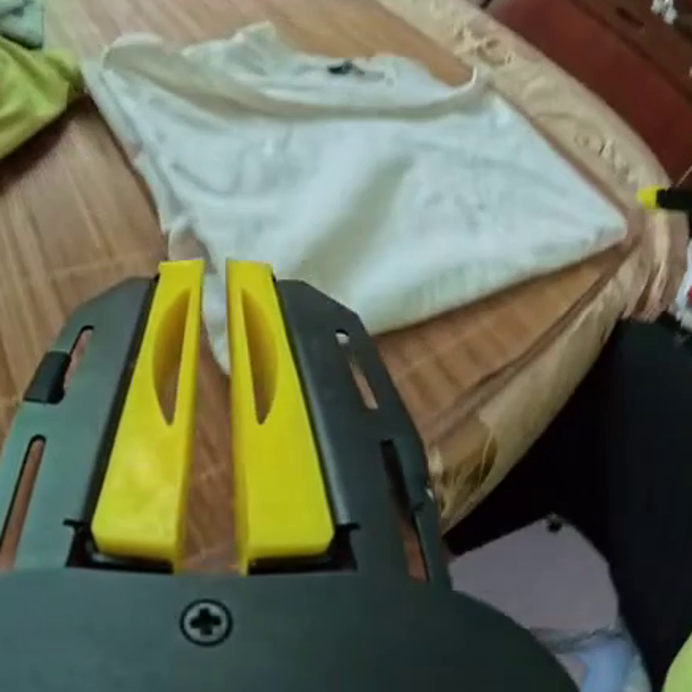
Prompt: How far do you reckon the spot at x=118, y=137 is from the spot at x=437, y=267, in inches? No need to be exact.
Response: 14

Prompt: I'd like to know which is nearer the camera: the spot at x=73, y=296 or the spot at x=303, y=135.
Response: spot at x=73, y=296

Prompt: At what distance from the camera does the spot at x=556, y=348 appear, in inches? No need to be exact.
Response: 20

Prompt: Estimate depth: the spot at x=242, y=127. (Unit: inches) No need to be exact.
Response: 18

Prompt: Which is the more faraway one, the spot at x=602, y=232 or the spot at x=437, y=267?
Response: spot at x=602, y=232

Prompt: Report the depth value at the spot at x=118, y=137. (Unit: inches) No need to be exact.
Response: 15

